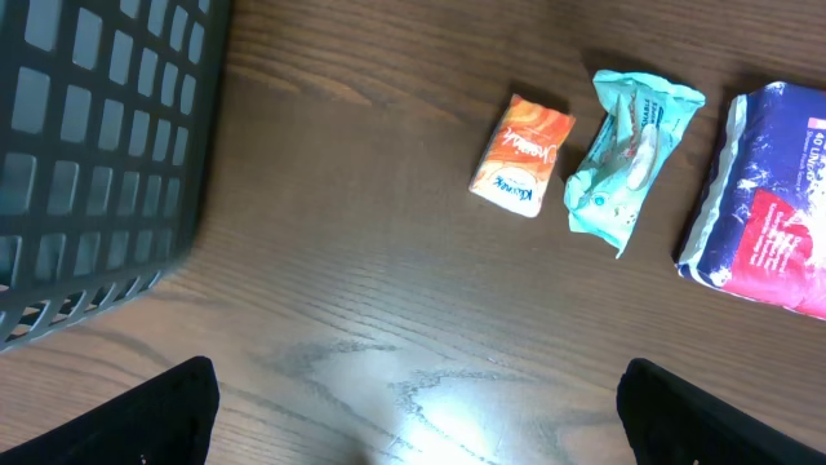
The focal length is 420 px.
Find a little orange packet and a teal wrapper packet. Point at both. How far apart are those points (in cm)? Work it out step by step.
Little orange packet: at (534, 128), depth ≈ 28.3 cm
Teal wrapper packet: at (649, 105), depth ≈ 27.0 cm
Offset in the image plane ≈ 7.3 cm
Depth offset = 28.3 − 27.0 = 1.3 cm
Straight-line distance = √(offset in the image plane² + depth offset²) = √(7.3² + 1.3²) = 7.4 cm
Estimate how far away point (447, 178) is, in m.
0.324
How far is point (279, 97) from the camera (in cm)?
33.6
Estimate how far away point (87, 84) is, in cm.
19.7
